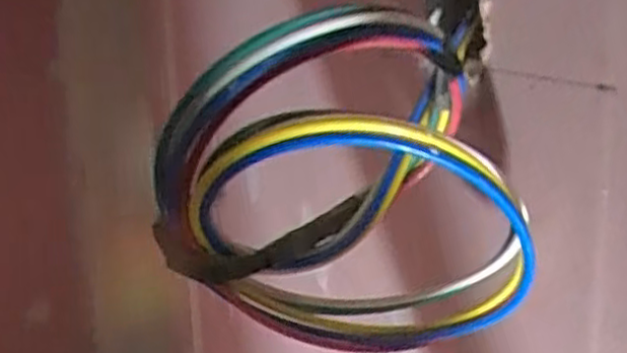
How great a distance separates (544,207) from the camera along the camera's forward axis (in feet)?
0.828

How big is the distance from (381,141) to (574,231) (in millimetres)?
85

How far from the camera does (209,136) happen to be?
0.232 meters

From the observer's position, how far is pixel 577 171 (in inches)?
9.27

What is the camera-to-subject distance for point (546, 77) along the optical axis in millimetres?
241

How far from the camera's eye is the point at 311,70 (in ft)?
0.762

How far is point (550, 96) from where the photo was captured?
0.243 metres

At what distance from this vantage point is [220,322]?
5.968ft

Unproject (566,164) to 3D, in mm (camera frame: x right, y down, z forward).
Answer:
(82, -4, 241)

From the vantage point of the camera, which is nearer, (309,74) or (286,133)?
(286,133)

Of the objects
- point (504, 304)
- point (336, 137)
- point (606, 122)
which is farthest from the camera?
point (504, 304)

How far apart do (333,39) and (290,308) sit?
10.8 cm

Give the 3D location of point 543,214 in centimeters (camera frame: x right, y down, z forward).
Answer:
(7.8, 1.3, 25.2)

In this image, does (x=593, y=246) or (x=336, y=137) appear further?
(x=593, y=246)

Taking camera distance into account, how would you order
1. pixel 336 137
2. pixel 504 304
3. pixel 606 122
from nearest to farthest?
pixel 336 137, pixel 606 122, pixel 504 304

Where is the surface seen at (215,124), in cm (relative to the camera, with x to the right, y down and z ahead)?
(-3.0, -1.6, 22.9)

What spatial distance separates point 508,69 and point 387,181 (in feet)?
0.211

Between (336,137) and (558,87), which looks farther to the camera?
(558,87)

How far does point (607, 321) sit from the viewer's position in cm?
22.8

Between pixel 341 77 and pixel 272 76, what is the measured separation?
14.6 centimetres

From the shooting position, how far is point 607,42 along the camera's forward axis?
0.695 ft
